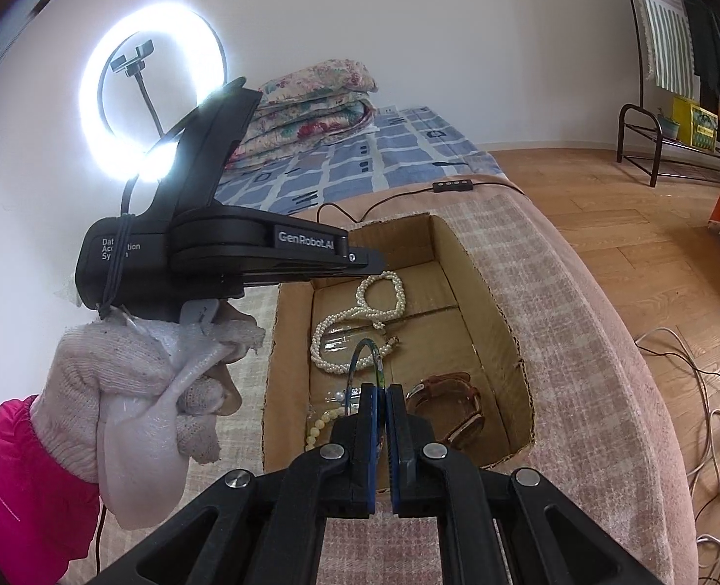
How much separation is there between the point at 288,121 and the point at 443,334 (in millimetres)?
1025

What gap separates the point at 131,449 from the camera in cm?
8.0

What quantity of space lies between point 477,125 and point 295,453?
168.8 centimetres

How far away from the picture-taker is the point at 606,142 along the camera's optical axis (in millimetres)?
1247

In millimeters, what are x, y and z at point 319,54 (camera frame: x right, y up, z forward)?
(-210, 1158, 1123)

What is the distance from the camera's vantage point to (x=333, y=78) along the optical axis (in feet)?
2.703

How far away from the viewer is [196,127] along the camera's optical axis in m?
0.104

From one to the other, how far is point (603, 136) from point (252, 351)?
2142 mm

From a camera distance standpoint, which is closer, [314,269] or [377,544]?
[314,269]

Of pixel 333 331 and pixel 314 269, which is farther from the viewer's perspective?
pixel 333 331

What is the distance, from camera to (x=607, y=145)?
1.262m

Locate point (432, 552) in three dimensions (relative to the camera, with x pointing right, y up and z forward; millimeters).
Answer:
(47, -174, 142)

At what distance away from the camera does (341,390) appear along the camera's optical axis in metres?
0.250

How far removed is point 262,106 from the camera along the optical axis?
0.888 meters

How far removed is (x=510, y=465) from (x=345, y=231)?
151 millimetres

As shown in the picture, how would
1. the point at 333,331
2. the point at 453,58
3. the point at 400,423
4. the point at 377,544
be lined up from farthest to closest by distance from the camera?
the point at 453,58 → the point at 333,331 → the point at 377,544 → the point at 400,423

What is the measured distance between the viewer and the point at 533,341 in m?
0.234
